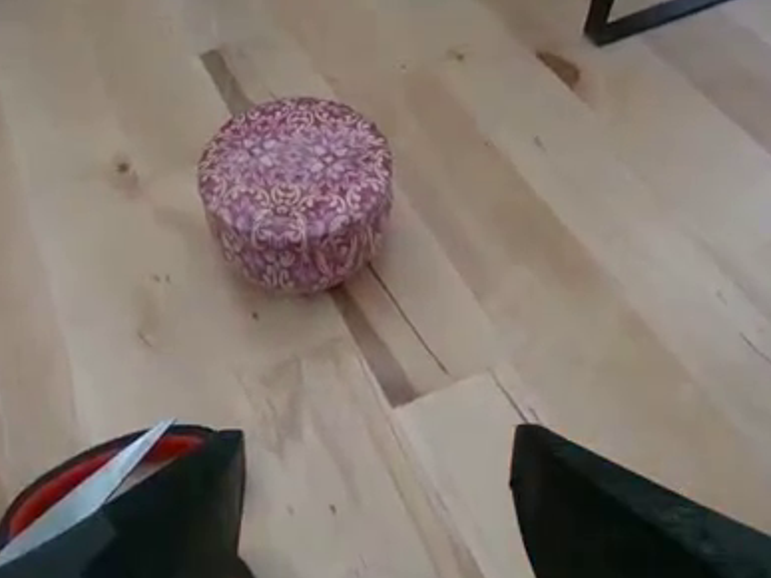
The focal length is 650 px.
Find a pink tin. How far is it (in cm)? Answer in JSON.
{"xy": [295, 192], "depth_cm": 19.5}
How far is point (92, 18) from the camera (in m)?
0.32
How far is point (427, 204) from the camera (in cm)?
24.1
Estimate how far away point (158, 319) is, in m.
0.22
